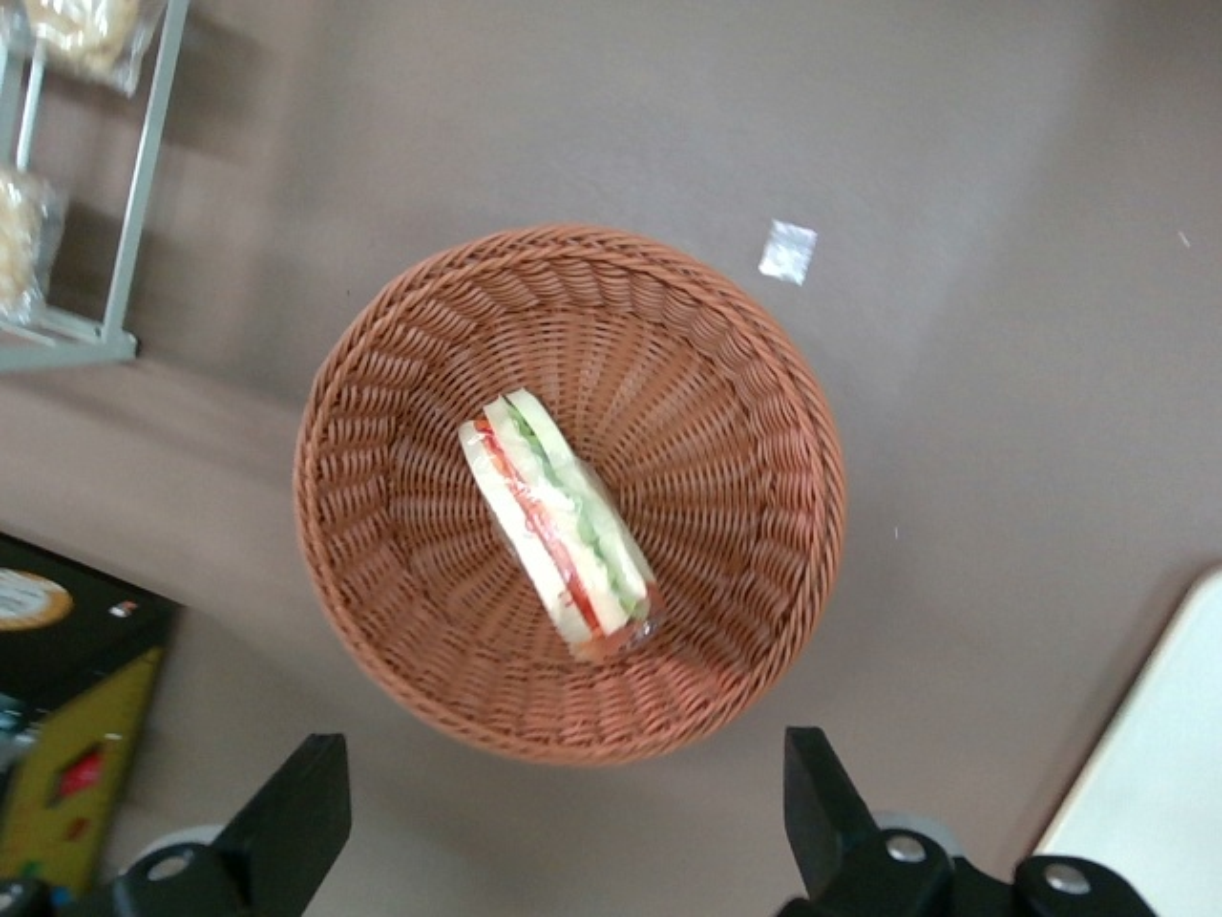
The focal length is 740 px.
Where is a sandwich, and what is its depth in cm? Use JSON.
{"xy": [583, 562], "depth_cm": 33.9}
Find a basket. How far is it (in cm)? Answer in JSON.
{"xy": [673, 383], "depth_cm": 41.9}
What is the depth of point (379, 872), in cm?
50.5
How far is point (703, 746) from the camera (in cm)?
47.5
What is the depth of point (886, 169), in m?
0.405
